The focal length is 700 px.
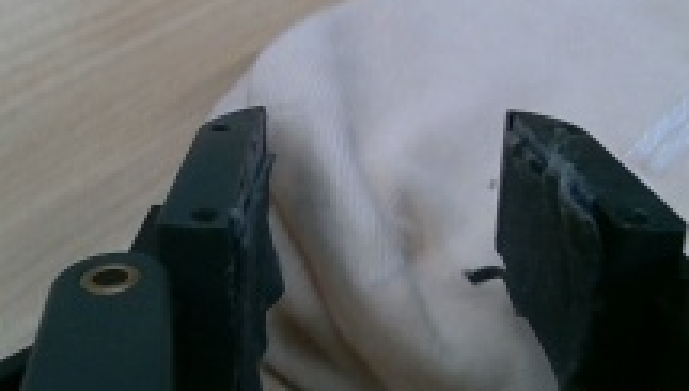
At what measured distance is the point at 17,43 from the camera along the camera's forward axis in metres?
0.13

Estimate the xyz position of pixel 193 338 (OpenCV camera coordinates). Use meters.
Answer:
(-0.016, 0.015, 0.072)

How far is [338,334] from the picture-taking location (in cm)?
9.9

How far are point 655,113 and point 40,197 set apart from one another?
4.56 inches

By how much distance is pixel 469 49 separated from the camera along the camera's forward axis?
0.14 metres

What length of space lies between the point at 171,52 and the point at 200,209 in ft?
0.25

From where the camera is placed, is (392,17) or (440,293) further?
(392,17)

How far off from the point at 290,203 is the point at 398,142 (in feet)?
0.08

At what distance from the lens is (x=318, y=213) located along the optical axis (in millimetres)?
98

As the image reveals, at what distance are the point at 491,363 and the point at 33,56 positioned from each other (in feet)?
0.33

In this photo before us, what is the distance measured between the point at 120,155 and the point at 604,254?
0.288 ft

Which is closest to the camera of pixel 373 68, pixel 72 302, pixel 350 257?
pixel 72 302

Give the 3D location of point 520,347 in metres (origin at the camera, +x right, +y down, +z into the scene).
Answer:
(0.025, 0.021, 0.099)

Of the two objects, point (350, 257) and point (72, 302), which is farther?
point (350, 257)

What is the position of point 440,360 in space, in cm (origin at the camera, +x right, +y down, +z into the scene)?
(1.2, 2.1, 9.2)

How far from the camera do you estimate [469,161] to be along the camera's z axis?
0.388ft

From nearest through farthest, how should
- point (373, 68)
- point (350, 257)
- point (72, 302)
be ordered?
point (72, 302) → point (350, 257) → point (373, 68)

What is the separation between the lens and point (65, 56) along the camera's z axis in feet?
0.44

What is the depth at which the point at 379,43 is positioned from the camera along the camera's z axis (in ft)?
0.43

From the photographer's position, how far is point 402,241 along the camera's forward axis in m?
0.10

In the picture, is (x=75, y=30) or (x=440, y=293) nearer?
(x=440, y=293)

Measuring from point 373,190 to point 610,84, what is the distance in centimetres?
6.2

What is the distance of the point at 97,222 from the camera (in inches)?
4.63
